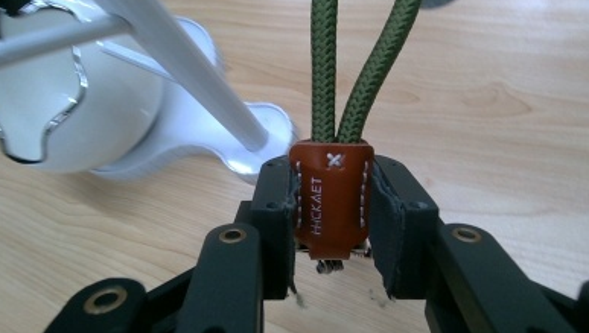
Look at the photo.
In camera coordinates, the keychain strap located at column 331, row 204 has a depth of 9.1 cm.
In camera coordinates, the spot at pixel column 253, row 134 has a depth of 22.4 cm.
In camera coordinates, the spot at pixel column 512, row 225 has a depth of 18.0 cm.
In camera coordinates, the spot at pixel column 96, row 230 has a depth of 27.7 cm.
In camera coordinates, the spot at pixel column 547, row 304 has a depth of 5.1 cm.
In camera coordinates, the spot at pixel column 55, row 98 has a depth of 29.1 cm.
